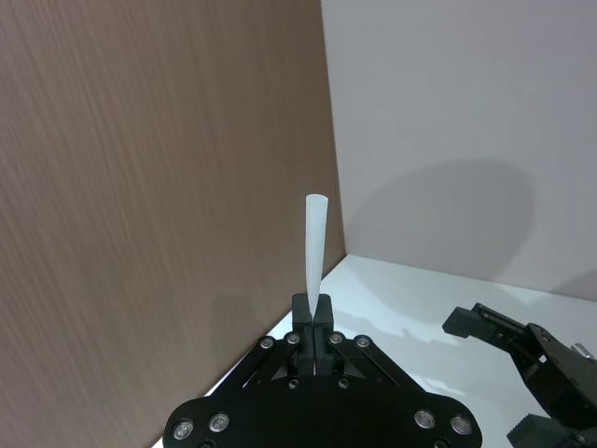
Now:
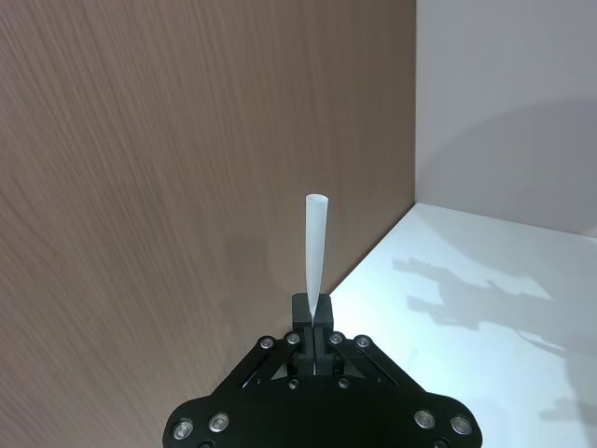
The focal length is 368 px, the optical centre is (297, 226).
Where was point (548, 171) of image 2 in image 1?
[456, 222]
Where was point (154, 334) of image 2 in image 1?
[40, 397]
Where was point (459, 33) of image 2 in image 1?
[366, 102]
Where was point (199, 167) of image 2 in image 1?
[94, 229]
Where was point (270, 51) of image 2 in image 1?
[170, 123]
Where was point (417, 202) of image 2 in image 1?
[348, 253]
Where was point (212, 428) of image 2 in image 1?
on the gripper
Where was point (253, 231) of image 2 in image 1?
[159, 287]
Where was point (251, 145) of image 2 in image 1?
[153, 206]
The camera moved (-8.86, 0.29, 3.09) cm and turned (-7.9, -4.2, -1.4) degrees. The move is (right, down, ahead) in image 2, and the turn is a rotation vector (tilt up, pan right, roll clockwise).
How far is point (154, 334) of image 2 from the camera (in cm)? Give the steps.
In image 1: (40, 397)
Lens distortion: small
Corrected for the turn = (40, 397) rotated by (7.9, 4.2, 1.4) degrees = (86, 327)
Disparity in x = 86 - 154 = -68 px
Pixels from centre = 86 - 297 = -211 px
Depth = (focal length * move right - pixels from centre * move ahead) / disparity = (368 * (-8.86) - (-211) * 3.09) / (-68) = (-3260.48 - (-651.99)) / (-68) = -2608.49 / (-68) = 38.4 cm
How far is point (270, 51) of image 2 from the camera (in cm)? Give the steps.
In image 1: (170, 123)
Lens distortion: small
Corrected for the turn = (170, 123) rotated by (7.9, 4.2, 1.4) degrees = (197, 66)
Disparity in x = 197 - 270 = -73 px
Pixels from centre = 197 - 297 = -100 px
Depth = (focal length * move right - pixels from centre * move ahead) / disparity = (368 * (-8.86) - (-100) * 3.09) / (-73) = (-3260.48 - (-309)) / (-73) = -2951.48 / (-73) = 40.4 cm
